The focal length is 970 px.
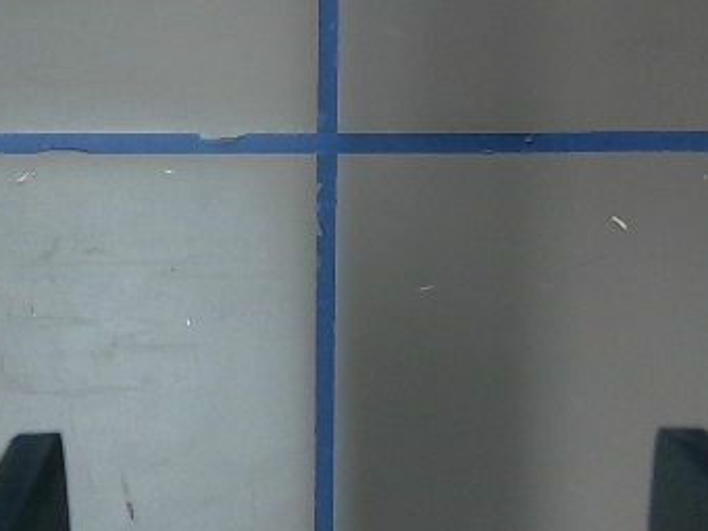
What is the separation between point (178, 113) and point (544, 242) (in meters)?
0.196

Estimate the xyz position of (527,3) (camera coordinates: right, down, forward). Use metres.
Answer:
(0.086, -0.130, 0.481)

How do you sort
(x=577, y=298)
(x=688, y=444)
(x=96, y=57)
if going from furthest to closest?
(x=577, y=298) → (x=96, y=57) → (x=688, y=444)

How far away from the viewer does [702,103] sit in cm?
49.3

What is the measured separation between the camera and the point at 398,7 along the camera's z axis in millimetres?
477

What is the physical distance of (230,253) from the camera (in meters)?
0.488

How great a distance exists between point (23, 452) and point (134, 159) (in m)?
0.362

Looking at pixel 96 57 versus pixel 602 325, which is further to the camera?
pixel 602 325

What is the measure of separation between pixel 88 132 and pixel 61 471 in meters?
0.363

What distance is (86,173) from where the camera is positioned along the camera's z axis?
47.8 cm

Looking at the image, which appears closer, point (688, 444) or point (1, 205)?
point (688, 444)

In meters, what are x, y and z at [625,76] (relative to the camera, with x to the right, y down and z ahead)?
(0.135, -0.095, 0.489)

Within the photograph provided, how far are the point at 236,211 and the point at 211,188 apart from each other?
1.7 cm

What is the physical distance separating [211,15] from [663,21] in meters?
0.224

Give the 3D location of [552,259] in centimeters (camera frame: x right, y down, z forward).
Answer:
(10.0, -0.3, 49.8)

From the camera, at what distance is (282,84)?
47.9cm

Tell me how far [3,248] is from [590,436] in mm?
315

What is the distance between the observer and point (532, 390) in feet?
1.660

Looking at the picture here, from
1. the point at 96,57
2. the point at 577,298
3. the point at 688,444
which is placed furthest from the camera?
the point at 577,298

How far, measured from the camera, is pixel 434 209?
491 millimetres

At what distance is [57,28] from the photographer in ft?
1.534

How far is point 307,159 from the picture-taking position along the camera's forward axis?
1.589 ft

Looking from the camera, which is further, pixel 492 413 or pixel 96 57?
pixel 492 413
